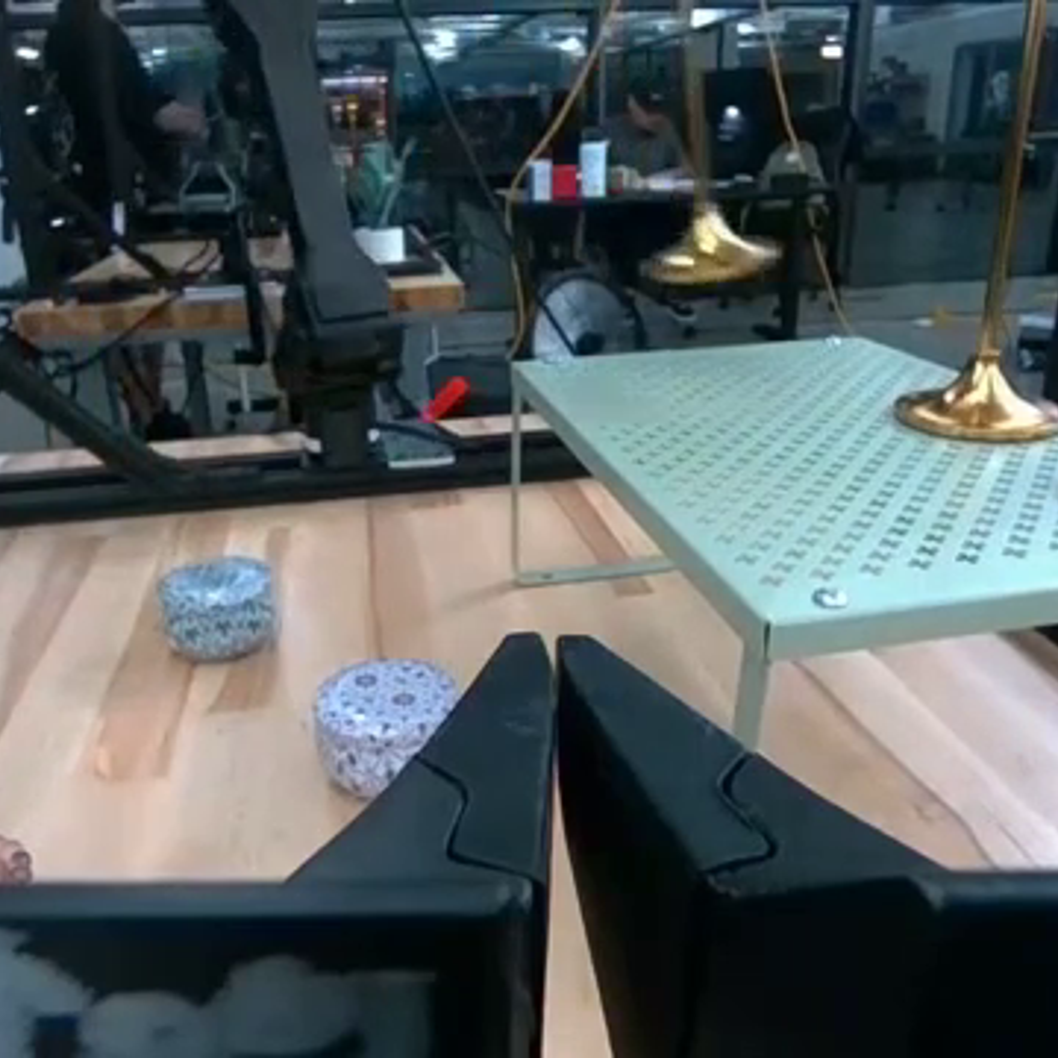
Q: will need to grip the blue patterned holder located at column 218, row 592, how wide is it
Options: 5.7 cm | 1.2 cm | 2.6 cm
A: 5.7 cm
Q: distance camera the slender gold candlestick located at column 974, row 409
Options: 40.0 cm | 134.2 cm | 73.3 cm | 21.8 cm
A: 40.0 cm
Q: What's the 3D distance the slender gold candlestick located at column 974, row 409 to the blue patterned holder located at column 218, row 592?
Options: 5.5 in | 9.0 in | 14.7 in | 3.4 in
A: 14.7 in
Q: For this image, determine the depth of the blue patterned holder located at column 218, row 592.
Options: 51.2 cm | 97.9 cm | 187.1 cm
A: 51.2 cm
